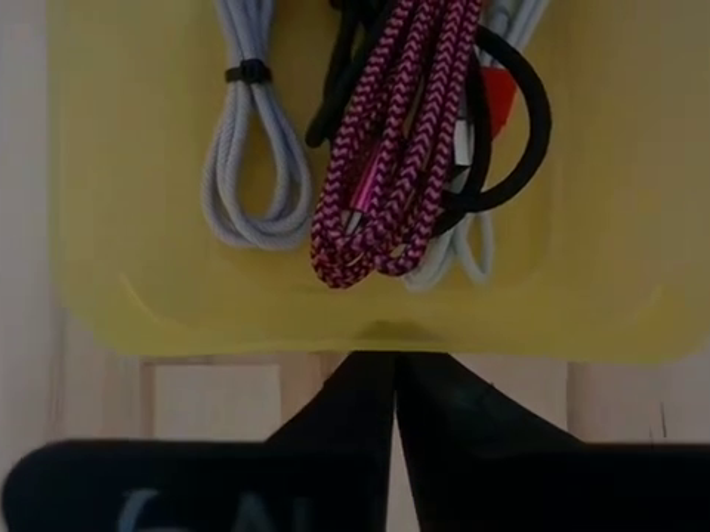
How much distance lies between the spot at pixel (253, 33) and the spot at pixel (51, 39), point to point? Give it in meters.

0.068 m

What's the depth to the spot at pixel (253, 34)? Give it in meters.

0.135 m

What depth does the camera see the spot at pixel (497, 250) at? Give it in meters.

0.147 m

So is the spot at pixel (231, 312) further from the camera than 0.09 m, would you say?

yep

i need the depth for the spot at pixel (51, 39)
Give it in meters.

0.149 m

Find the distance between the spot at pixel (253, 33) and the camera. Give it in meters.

0.135 m

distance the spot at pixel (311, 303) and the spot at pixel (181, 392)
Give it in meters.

0.050 m

